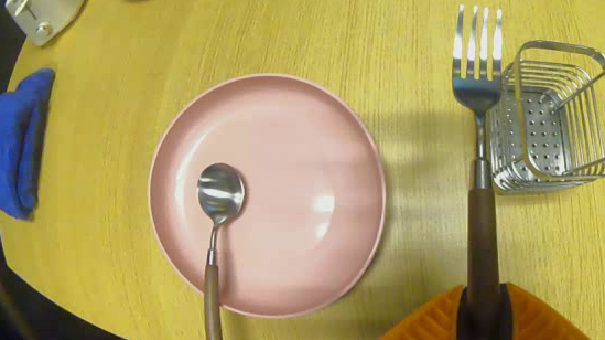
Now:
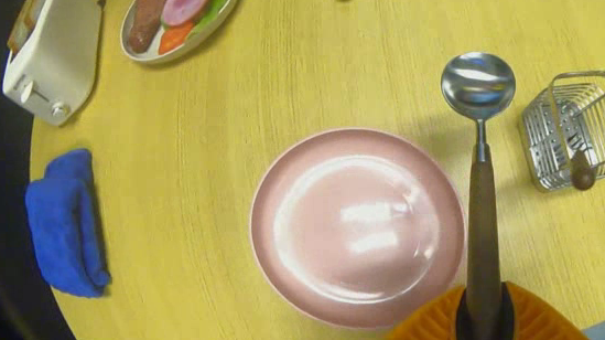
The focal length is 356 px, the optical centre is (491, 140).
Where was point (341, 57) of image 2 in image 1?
[302, 7]
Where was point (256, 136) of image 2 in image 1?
[193, 75]
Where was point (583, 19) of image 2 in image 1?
[587, 8]
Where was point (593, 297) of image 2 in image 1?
hidden
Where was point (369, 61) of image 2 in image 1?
[330, 14]
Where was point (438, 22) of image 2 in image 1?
out of view
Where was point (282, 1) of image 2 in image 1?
out of view
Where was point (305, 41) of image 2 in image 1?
out of view
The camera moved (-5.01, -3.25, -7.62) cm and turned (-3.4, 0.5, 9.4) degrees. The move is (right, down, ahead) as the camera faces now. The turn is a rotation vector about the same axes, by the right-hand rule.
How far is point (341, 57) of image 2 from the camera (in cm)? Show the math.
Same point in image 1: (302, 7)
Lens distortion: too large to triangulate
Depth ≈ 36.9 cm
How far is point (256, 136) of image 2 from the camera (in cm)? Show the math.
Same point in image 1: (193, 75)
Lens distortion: too large to triangulate
Depth ≈ 31.5 cm
